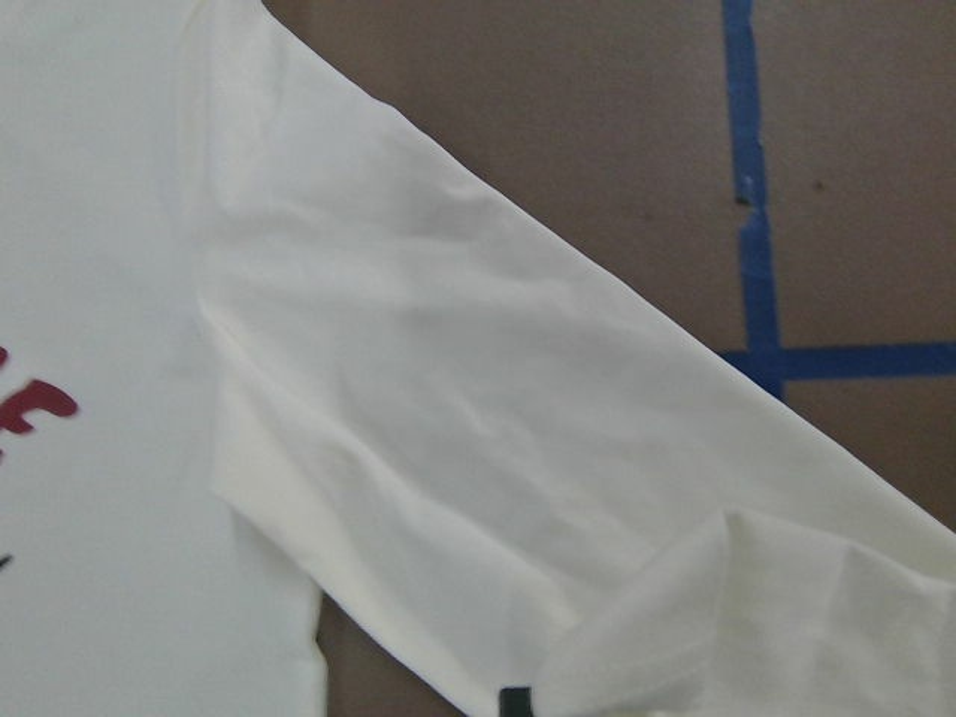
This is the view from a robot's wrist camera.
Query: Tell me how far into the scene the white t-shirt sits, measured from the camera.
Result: 26.9 centimetres
